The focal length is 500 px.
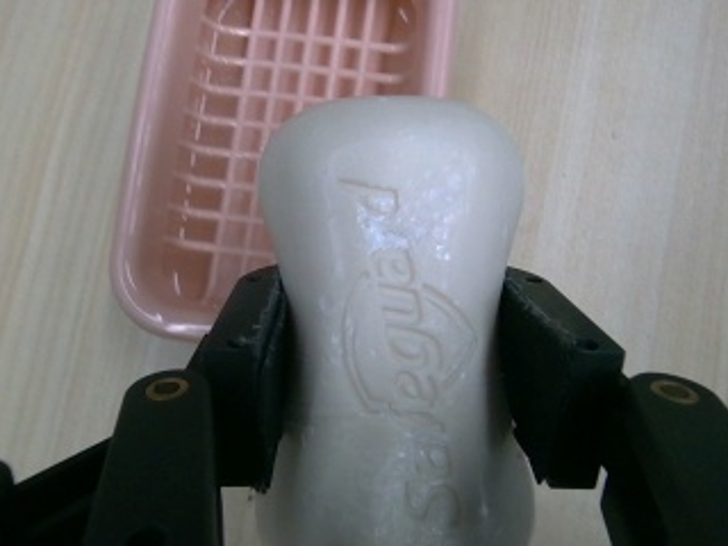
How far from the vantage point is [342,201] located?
0.074 meters

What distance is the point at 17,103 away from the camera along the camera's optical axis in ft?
0.556

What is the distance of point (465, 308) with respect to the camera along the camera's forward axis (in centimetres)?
7.5

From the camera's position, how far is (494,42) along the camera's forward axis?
16.8 centimetres

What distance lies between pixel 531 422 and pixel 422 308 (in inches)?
0.97

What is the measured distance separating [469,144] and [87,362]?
14.8cm

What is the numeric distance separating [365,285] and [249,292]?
0.023 m

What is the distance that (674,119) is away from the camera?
16.6 centimetres

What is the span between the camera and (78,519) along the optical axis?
0.060 m

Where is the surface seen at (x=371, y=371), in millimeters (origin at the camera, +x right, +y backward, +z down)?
(1, -71, 14)

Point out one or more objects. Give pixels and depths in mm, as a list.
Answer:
- pink slatted soap dish [240,137]: 154 mm

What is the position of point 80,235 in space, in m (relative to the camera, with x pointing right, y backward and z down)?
(-0.098, -0.166, -0.013)

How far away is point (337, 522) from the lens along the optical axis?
6.9cm

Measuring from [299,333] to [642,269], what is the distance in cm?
13.2

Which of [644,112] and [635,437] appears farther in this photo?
[644,112]

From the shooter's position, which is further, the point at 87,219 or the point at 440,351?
the point at 87,219

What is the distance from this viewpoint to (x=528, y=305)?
7.9 centimetres

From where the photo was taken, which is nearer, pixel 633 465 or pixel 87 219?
pixel 633 465
